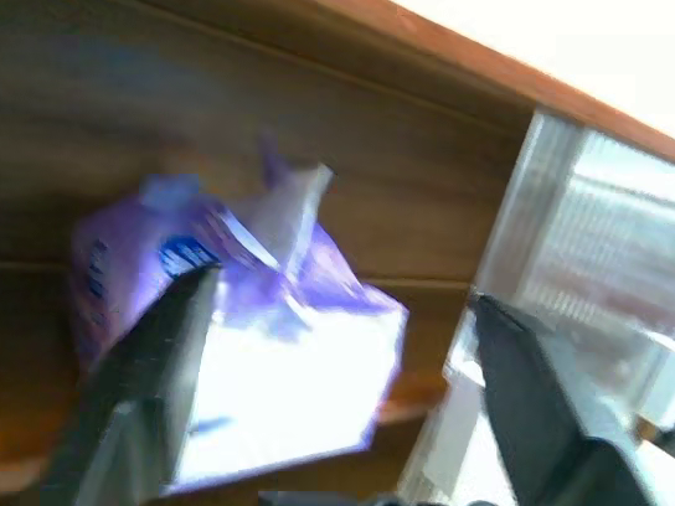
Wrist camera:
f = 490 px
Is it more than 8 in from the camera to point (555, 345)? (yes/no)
No
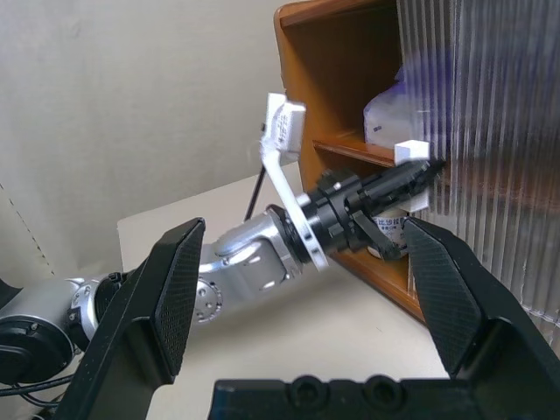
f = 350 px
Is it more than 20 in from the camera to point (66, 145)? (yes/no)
Yes
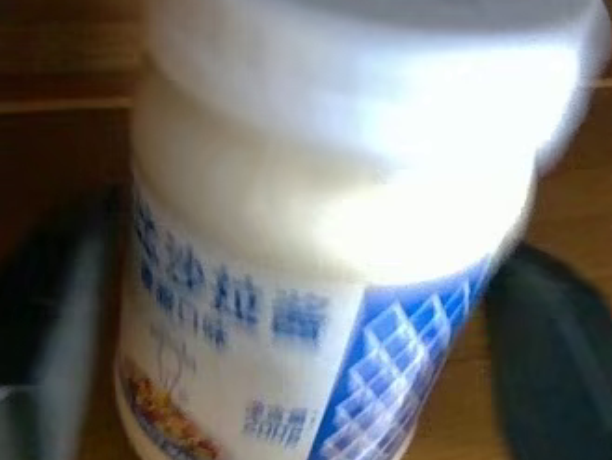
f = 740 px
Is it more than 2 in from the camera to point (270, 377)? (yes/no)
Yes
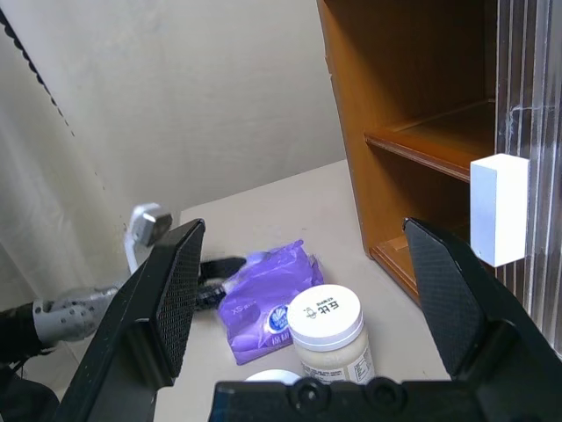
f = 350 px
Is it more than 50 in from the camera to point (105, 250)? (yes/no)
No
